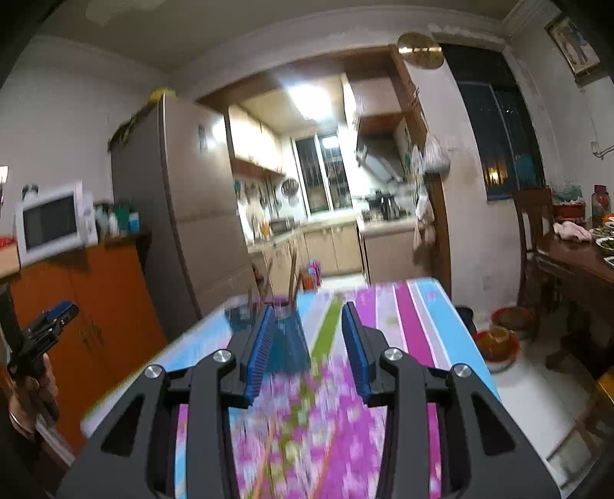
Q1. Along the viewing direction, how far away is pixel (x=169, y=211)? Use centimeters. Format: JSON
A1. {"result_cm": 94.5}

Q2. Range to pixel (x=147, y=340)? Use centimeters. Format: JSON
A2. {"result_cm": 90.0}

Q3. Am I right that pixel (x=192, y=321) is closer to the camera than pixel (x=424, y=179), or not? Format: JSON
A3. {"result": true}

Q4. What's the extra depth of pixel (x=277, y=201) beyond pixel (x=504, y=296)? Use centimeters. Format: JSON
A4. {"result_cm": 236.3}

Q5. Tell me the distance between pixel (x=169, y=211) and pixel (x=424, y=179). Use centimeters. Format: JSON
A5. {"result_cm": 150.7}

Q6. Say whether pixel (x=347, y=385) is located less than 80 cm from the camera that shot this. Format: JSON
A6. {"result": true}

